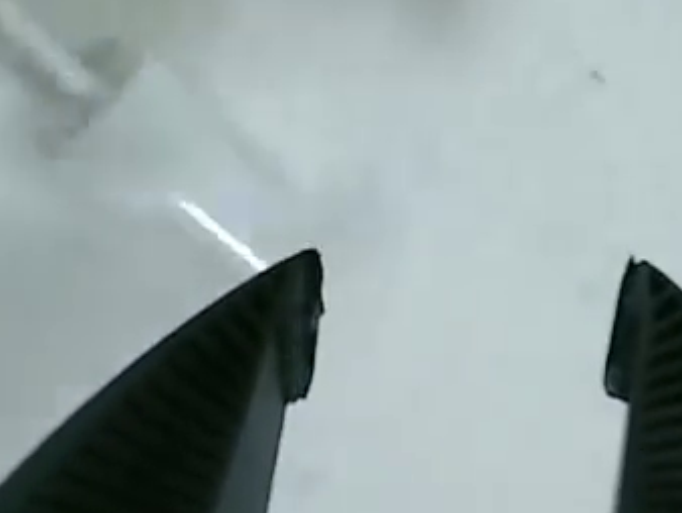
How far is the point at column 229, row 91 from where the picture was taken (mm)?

roughly 159 millimeters

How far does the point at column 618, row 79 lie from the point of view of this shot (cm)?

roughly 17.1 centimeters

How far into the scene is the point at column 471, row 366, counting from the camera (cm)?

roughly 19.6 centimeters

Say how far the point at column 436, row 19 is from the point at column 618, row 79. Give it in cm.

roughly 3.9 centimeters

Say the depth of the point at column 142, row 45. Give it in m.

roughly 0.153 meters

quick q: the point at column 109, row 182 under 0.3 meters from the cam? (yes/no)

yes

